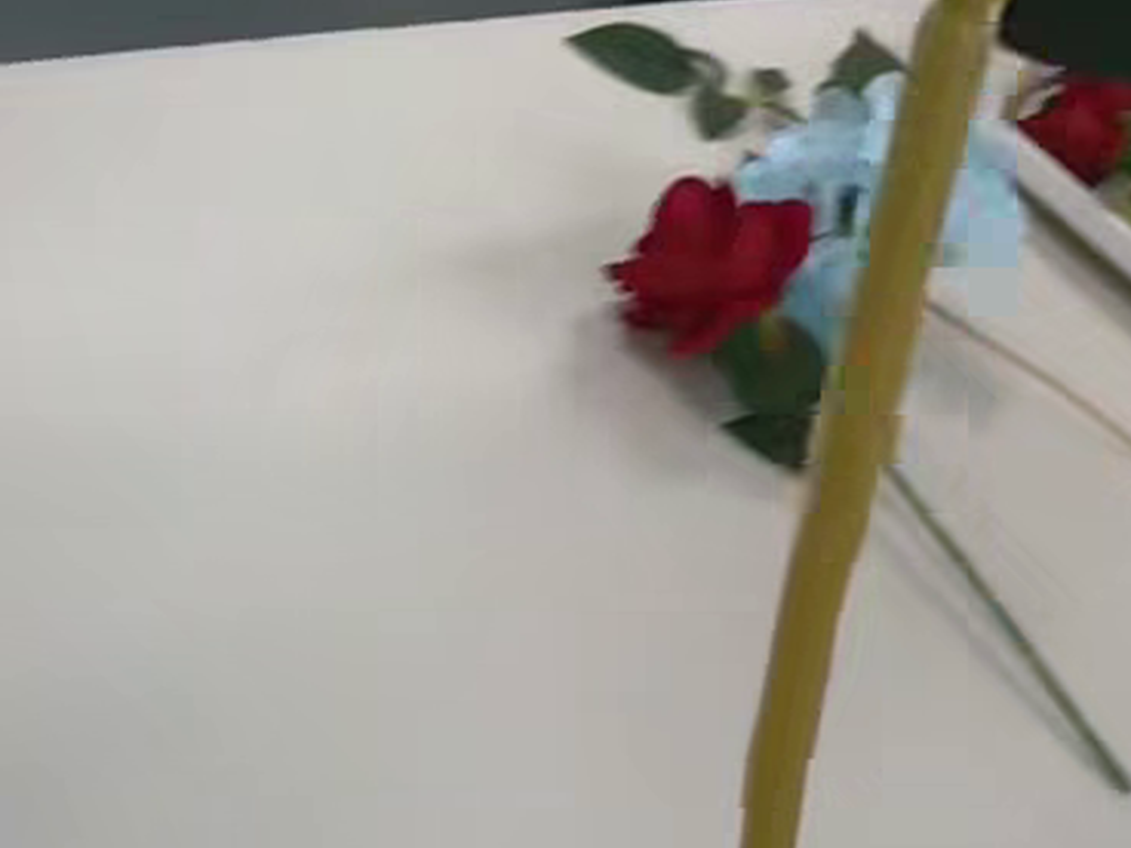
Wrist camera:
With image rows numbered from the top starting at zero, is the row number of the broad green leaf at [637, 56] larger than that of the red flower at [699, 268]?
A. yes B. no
B
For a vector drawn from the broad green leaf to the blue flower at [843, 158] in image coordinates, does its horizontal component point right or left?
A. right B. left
A
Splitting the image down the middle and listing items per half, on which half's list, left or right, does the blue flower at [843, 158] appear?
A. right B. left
A
